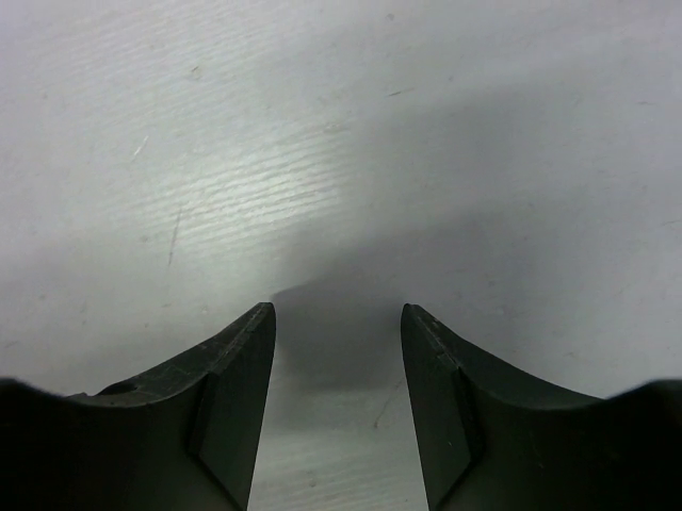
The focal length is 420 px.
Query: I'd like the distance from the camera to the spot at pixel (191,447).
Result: Roughly 7.0 cm.
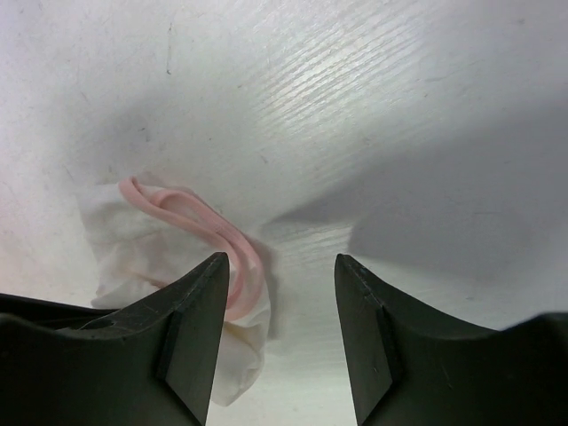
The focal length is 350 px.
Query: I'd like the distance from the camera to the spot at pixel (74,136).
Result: Roughly 19.5 cm.
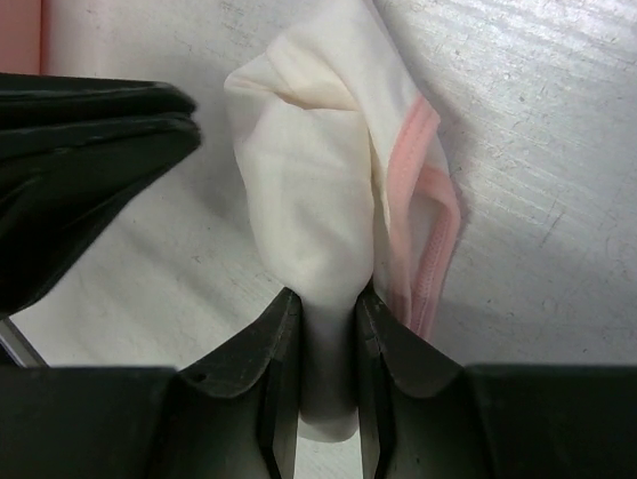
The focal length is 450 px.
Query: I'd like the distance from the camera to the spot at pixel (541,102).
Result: Roughly 10.5 cm.
